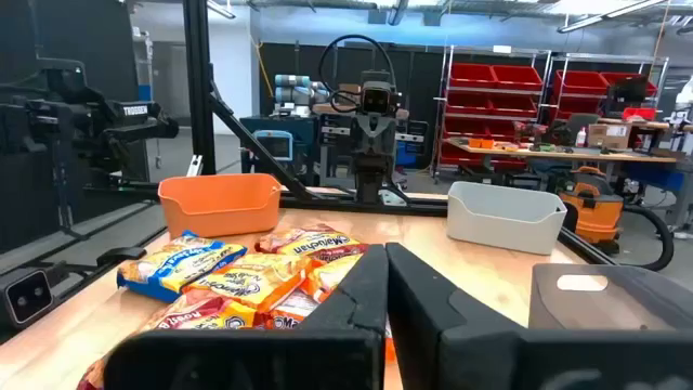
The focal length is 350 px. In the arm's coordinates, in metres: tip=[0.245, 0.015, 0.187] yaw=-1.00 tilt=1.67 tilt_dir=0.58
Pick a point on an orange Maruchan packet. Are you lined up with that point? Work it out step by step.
Orange Maruchan packet: at (258, 280)
Where the gripper would land if lowered straight down: below the image
Gap right in the image ≈ -0.105 m
Gap up in the image ≈ 0.253 m
Image right, in the arm's axes = (cos(yaw), sin(yaw)) = (cos(-1.00), sin(-1.00)) = (0.540, -0.841)
Image up, in the arm's axes = (-sin(yaw), cos(yaw)) = (0.841, 0.540)
Move = gap right × image right + gap up × image up = -0.105 × (0.540, -0.841) + 0.253 × (0.841, 0.540) = (0.156, 0.225) m
New position = tip + move = (0.245, 0.015) + (0.156, 0.225) = (0.401, 0.240) m
Distance to move = √(0.156² + 0.225²) = 0.274 m
Lined up (within 0.02 m)? 0.274 ≥ 0.02, so no
